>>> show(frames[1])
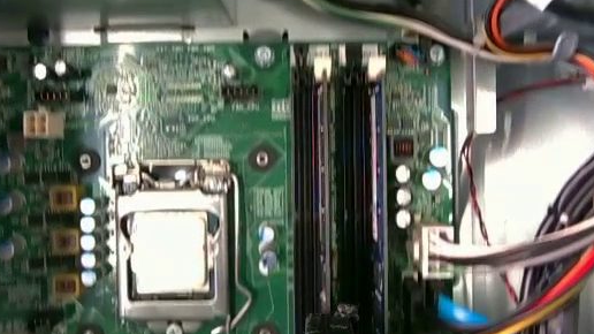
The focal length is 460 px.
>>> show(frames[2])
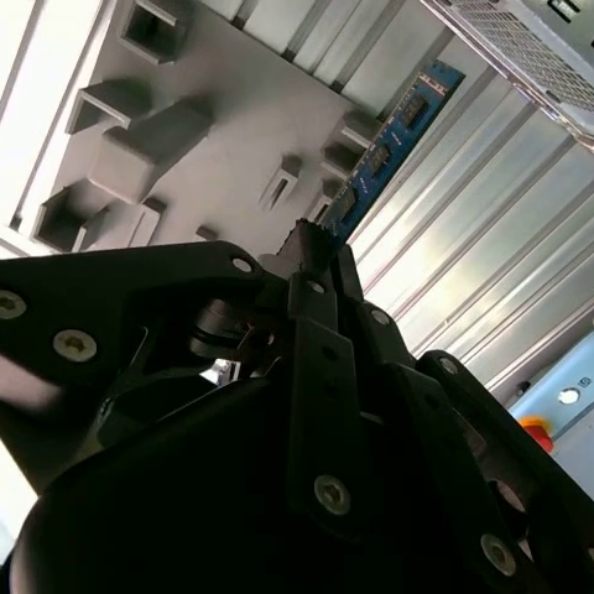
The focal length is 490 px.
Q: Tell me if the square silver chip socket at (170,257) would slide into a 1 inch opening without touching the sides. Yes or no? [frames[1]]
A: no
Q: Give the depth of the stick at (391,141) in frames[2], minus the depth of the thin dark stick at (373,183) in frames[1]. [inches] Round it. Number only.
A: -1
